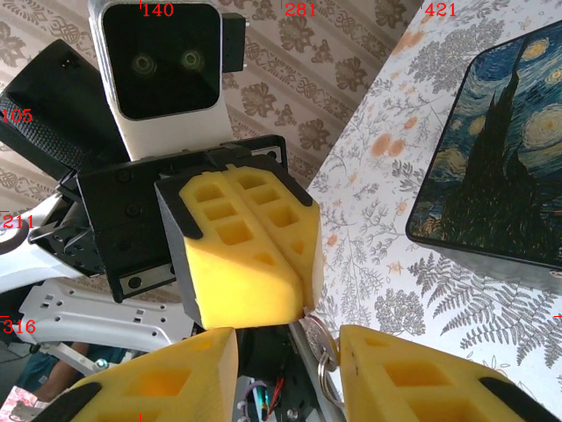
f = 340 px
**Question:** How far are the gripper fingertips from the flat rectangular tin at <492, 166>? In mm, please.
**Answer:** The fingertips are 213 mm from the flat rectangular tin at <492, 166>.

